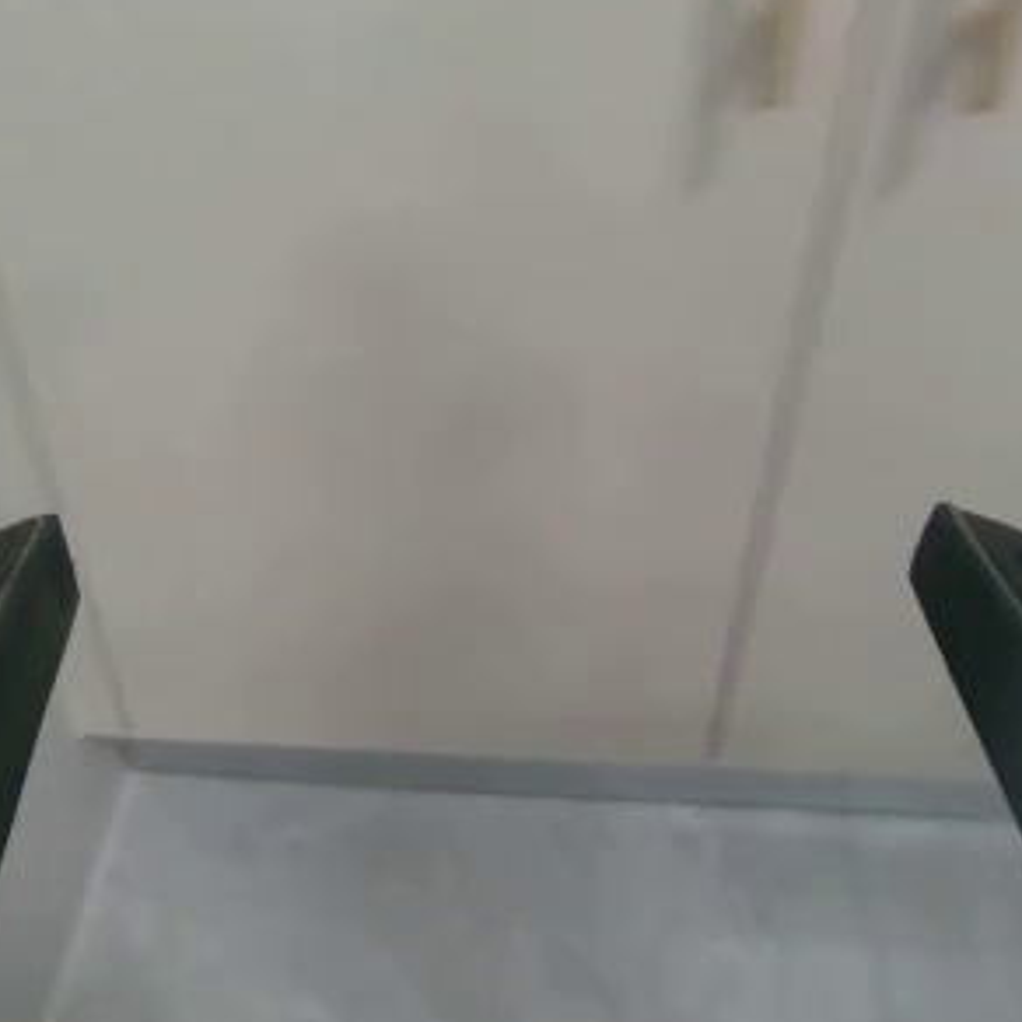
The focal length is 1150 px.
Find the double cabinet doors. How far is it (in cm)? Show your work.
Location: (456, 341)
Opposite edges: (22, 357), (778, 357)
Size in the image = 778 - 22 = 756 px
Physical size ~ 34.9 cm
Depth = focal length * physical size / size in the image = 1150 * 34.9 / 756 = 53.1 cm
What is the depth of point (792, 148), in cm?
42.5
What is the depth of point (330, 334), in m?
0.512
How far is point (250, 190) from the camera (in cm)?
46.3
